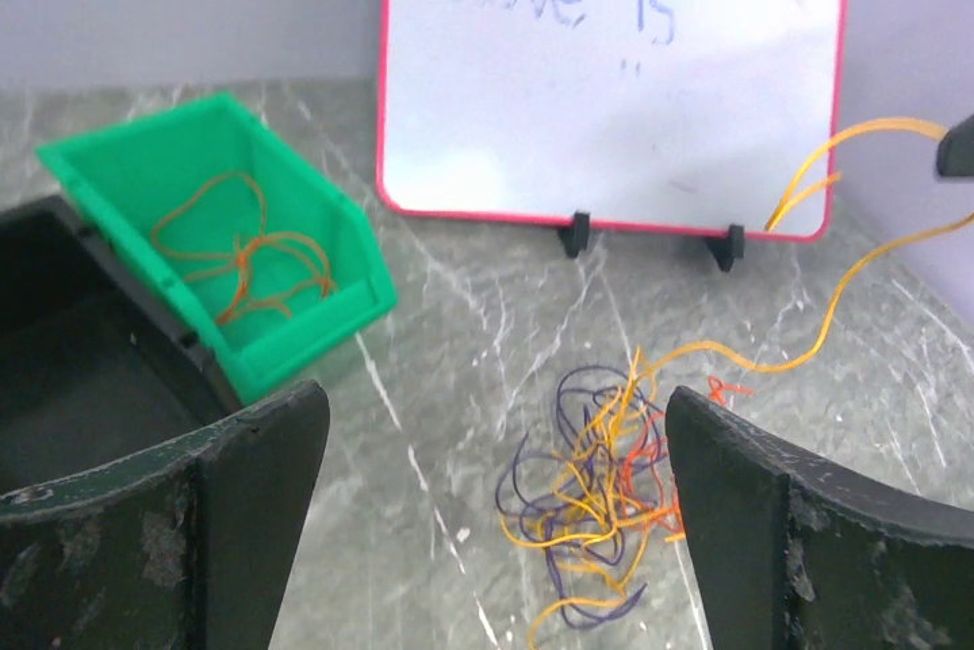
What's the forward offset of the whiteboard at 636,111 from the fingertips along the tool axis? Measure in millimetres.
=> 383mm.
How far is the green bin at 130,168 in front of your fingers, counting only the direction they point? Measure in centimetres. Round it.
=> 23cm.
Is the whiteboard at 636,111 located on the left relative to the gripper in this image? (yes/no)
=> No.
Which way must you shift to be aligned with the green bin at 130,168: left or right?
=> Left.
